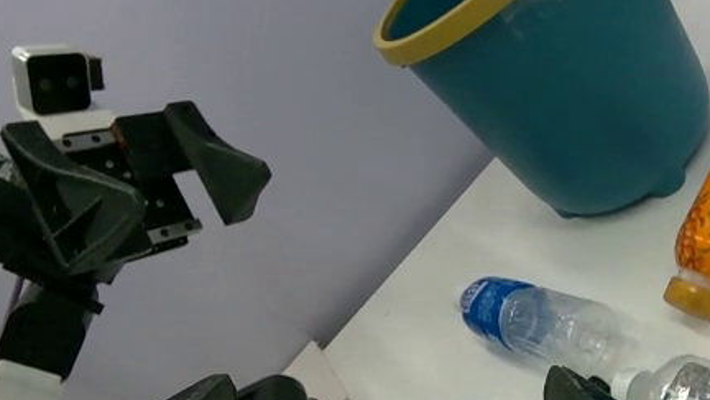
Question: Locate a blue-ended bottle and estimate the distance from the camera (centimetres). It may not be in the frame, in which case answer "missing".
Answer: <541, 315>, 58.5 cm

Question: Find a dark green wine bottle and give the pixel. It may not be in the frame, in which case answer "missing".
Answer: missing

